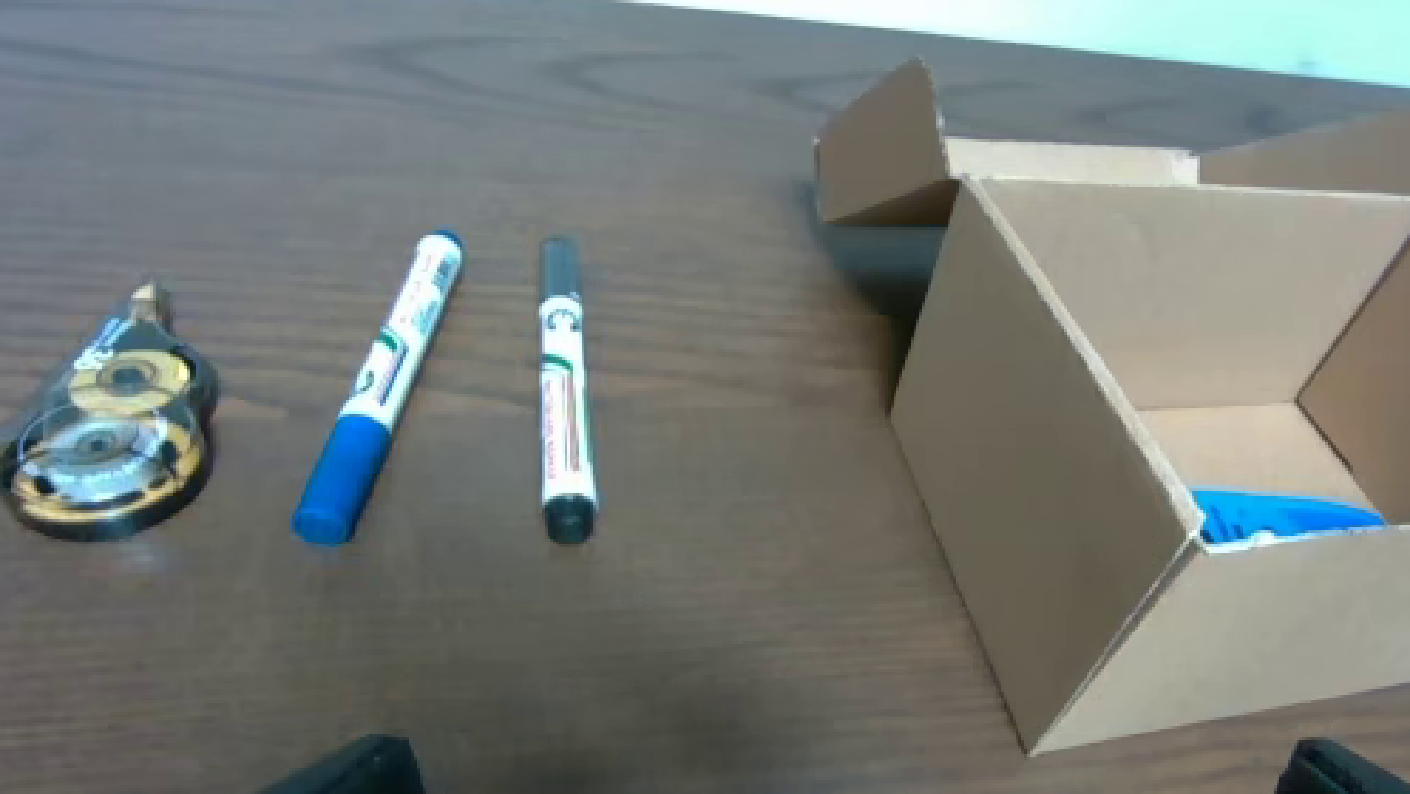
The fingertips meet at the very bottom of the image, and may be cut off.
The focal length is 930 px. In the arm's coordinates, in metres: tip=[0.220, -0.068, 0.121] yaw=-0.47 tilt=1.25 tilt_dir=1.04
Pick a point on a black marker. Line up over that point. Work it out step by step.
Black marker: at (563, 387)
Where the gripper would land: below the picture
Offset right in the picture ≈ -0.067 m
Offset up in the picture ≈ 0.180 m
Picture right, in the arm's axes = (cos(yaw), sin(yaw)) = (cos(-0.47), sin(-0.47)) = (0.892, -0.453)
Picture up, in the arm's axes = (-sin(yaw), cos(yaw)) = (0.453, 0.892)
Move = offset right * picture right + offset up * picture up = -0.067 * (0.892, -0.453) + 0.180 * (0.453, 0.892) = (0.022, 0.191) m
Goal = tip + move = (0.220, -0.068) + (0.022, 0.191) = (0.242, 0.123) m
Distance to move = sqrt(0.022^2 + 0.191^2) = 0.192 m
Lined up already (within 0.02 m)? 0.192 >= 0.02, so no
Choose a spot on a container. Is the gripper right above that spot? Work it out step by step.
Container: at (1065, 520)
Where the gripper would land: below the picture
Offset right in the picture ≈ 0.073 m
Offset up in the picture ≈ 0.113 m
Picture right, in the arm's axes = (cos(yaw), sin(yaw)) = (cos(-0.47), sin(-0.47)) = (0.892, -0.453)
Picture up, in the arm's axes = (-sin(yaw), cos(yaw)) = (0.453, 0.892)
Move = offset right * picture right + offset up * picture up = 0.073 * (0.892, -0.453) + 0.113 * (0.453, 0.892) = (0.116, 0.068) m
Goal = tip + move = (0.220, -0.068) + (0.116, 0.068) = (0.336, 0.000) m
Distance to move = sqrt(0.116^2 + 0.068^2) = 0.134 m
Lined up (within 0.02 m)? 0.134 >= 0.02, so no
